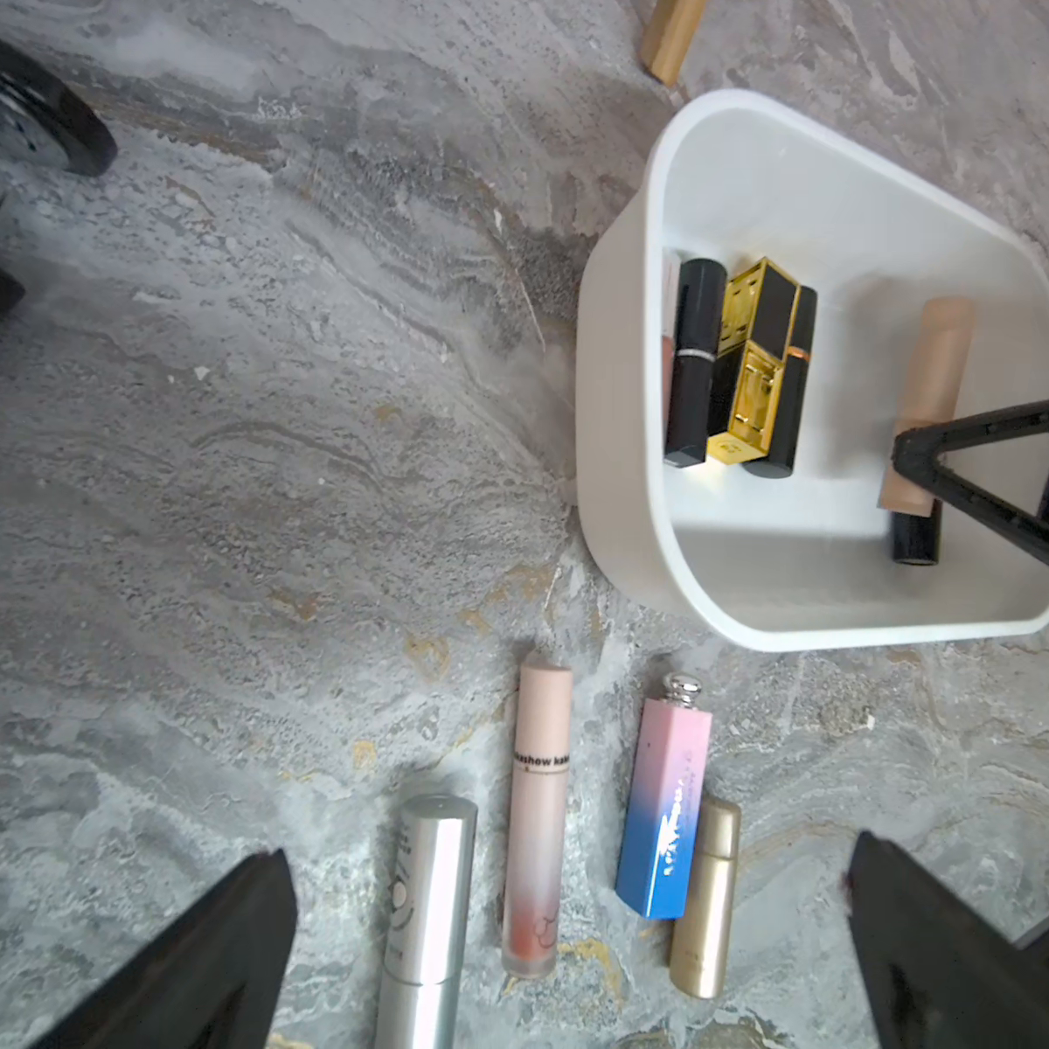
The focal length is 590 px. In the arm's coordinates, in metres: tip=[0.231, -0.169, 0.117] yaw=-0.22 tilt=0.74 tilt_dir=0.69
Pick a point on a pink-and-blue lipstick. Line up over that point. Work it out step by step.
Pink-and-blue lipstick: pixel (663, 809)
Where the gripper would land: (409, 735)
Error right in the image ≈ 0.087 m
Error up in the image ≈ -0.031 m
Image right, in the arm's axes = (cos(yaw), sin(yaw)) = (cos(-0.22), sin(-0.22)) = (0.976, -0.218)
Image up, in the arm's axes = (-sin(yaw), cos(yaw)) = (0.218, 0.976)
Move = error right × image right + error up × image up = 0.087 × (0.976, -0.218) + (-0.031) × (0.218, 0.976) = (0.078, -0.049) m
Target = tip + move = (0.231, -0.169) + (0.078, -0.049) = (0.309, -0.218) m
Distance to move = √(0.078² + (-0.049)²) = 0.092 m
Lined up before the move (within 0.02 m)? 0.092 ≥ 0.02, so no
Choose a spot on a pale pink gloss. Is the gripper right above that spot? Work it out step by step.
Pale pink gloss: pixel (539, 816)
Where the gripper would land: (409, 735)
Error right in the image ≈ 0.039 m
Error up in the image ≈ -0.026 m
Image right, in the arm's axes = (cos(yaw), sin(yaw)) = (cos(-0.22), sin(-0.22)) = (0.976, -0.218)
Image up, in the arm's axes = (-sin(yaw), cos(yaw)) = (0.218, 0.976)
Move = error right × image right + error up × image up = 0.039 × (0.976, -0.218) + (-0.026) × (0.218, 0.976) = (0.032, -0.034) m
Target = tip + move = (0.231, -0.169) + (0.032, -0.034) = (0.263, -0.203) m
Distance to move = √(0.032² + (-0.034)²) = 0.047 m
Lined up (within 0.02 m)? 0.047 ≥ 0.02, so no
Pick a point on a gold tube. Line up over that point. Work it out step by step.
Gold tube: pixel (708, 899)
Where the gripper would land: (409, 735)
Error right in the image ≈ 0.109 m
Error up in the image ≈ -0.066 m
Image right, in the arm's axes = (cos(yaw), sin(yaw)) = (cos(-0.22), sin(-0.22)) = (0.976, -0.218)
Image up, in the arm's axes = (-sin(yaw), cos(yaw)) = (0.218, 0.976)
Move = error right × image right + error up × image up = 0.109 × (0.976, -0.218) + (-0.066) × (0.218, 0.976) = (0.092, -0.088) m
Target = tip + move = (0.231, -0.169) + (0.092, -0.088) = (0.323, -0.257) m
Distance to move = √(0.092² + (-0.088)²) = 0.127 m
Lined up before the move (within 0.02 m)? 0.127 ≥ 0.02, so no
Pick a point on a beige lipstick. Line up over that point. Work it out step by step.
Beige lipstick: pixel (934, 382)
Where the gripper would land: (409, 735)
Error right in the image ≈ 0.208 m
Error up in the image ≈ 0.125 m
Image right, in the arm's axes = (cos(yaw), sin(yaw)) = (cos(-0.22), sin(-0.22)) = (0.976, -0.218)
Image up, in the arm's axes = (-sin(yaw), cos(yaw)) = (0.218, 0.976)
Move = error right × image right + error up × image up = 0.208 × (0.976, -0.218) + 0.125 × (0.218, 0.976) = (0.230, 0.077) m
Target = tip + move = (0.231, -0.169) + (0.230, 0.077) = (0.461, -0.092) m
Distance to move = √(0.230² + 0.077²) = 0.243 m
Lined up before the move (within 0.02 m)? 0.243 ≥ 0.02, so no
